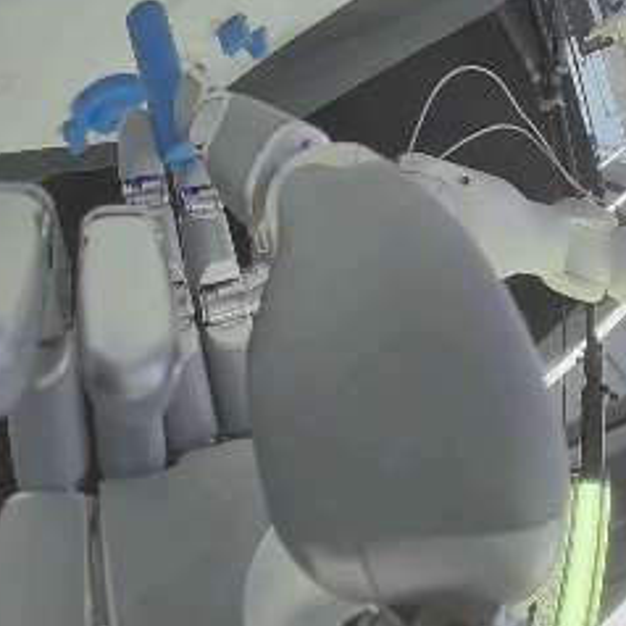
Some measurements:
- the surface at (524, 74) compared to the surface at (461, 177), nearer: the surface at (461, 177)
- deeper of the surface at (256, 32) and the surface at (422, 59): the surface at (422, 59)
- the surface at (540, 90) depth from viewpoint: 0.608 metres
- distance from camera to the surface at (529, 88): 0.620 metres
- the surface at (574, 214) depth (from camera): 0.415 metres
